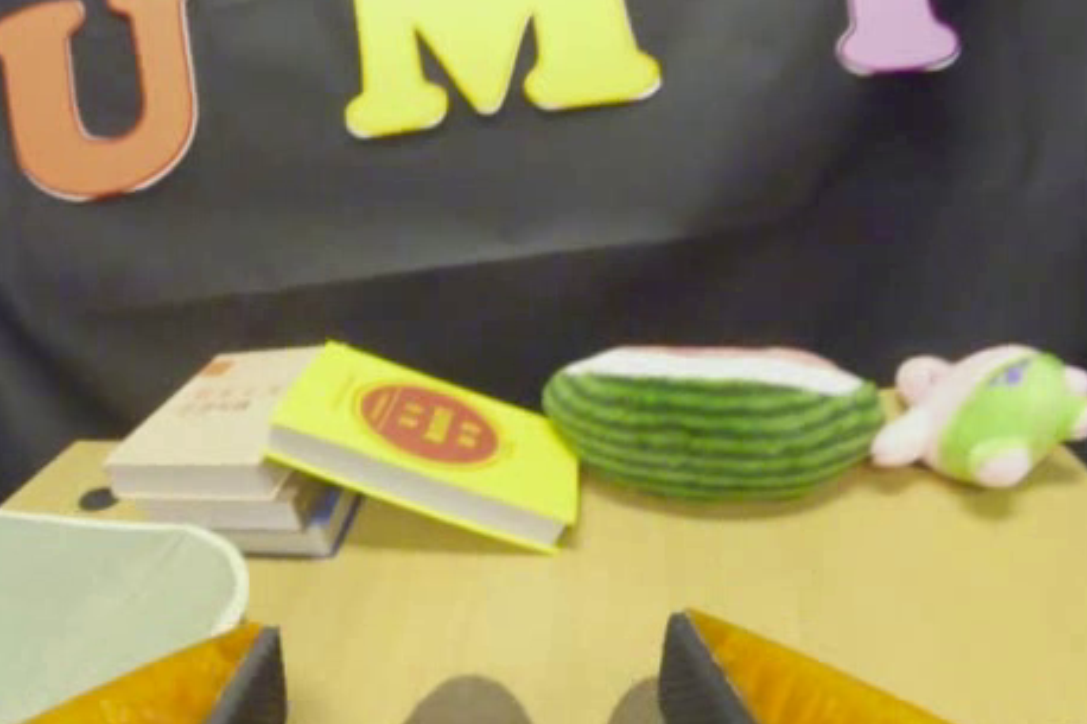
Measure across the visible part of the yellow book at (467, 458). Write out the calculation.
Physical size ≈ 26.9 cm
Edges: (285, 395), (574, 496)
Size in the image = √((574 - 285)² + (496 - 395)²) = 306 px
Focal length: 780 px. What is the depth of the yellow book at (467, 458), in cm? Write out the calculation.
Depth = focal length × physical size / size in the image = 780 × 26.9 / 306 = 68.6 cm
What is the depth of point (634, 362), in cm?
66.4
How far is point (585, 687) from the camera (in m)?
0.457
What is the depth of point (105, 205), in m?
0.933
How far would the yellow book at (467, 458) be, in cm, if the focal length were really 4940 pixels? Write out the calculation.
Depth = focal length × physical size / size in the image = 4940 × 26.9 / 306 = 434.3 cm
